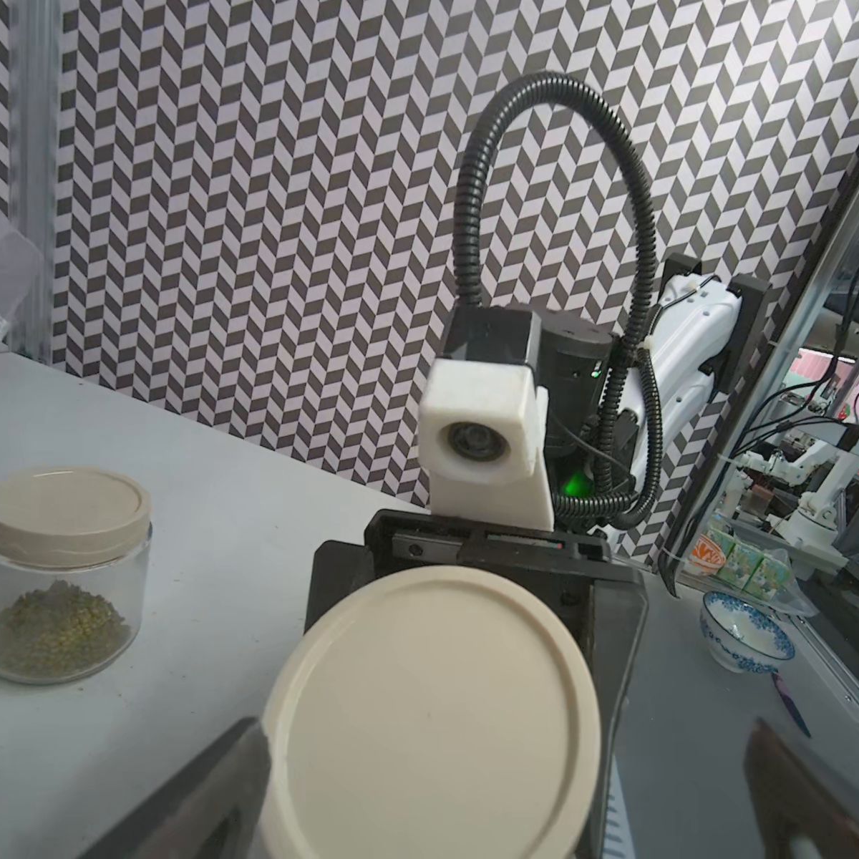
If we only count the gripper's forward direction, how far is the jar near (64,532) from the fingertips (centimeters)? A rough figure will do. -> Roughly 16 cm.
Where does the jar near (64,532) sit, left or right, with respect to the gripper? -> Left, I think.
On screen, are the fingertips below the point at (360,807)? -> No.
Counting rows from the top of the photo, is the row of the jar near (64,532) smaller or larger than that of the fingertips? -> The row number is smaller for the jar near (64,532).
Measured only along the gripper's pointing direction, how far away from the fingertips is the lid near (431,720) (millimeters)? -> Around 15 mm to go.
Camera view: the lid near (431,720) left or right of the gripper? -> Left, no doubt.
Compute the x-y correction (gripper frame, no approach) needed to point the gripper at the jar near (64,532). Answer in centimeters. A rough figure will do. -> It's 23 cm to the left and 7 cm down.
